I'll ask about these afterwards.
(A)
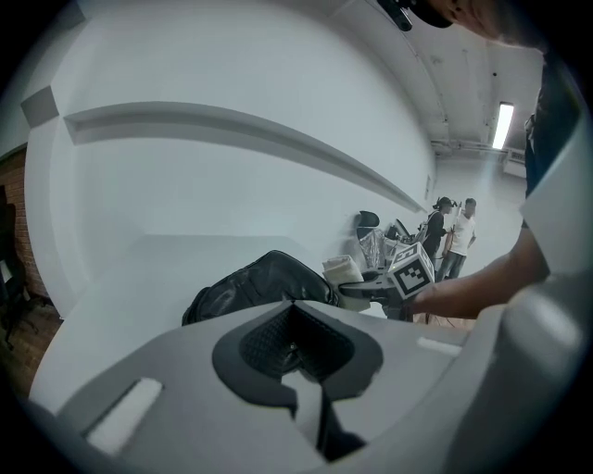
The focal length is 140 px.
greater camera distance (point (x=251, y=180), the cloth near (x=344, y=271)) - Point (x=251, y=180).
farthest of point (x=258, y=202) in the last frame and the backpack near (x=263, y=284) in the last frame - Point (x=258, y=202) in the last frame.
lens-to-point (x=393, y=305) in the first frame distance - 9 inches.
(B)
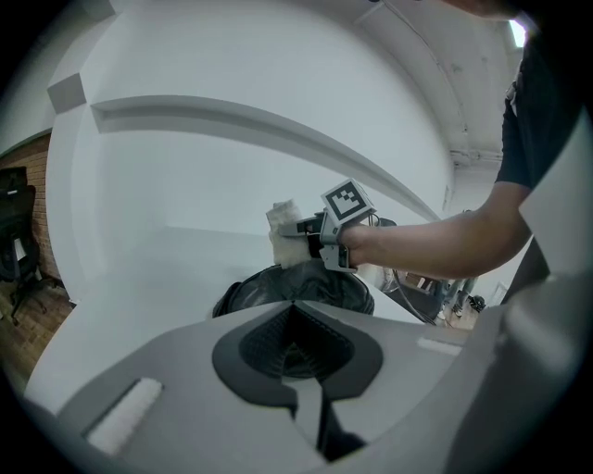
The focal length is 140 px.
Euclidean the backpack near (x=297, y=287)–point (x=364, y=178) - 50 inches.
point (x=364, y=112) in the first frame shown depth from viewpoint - 37 inches.
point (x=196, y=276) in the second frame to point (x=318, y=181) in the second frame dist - 38 inches.
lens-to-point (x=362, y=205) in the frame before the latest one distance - 60 inches.
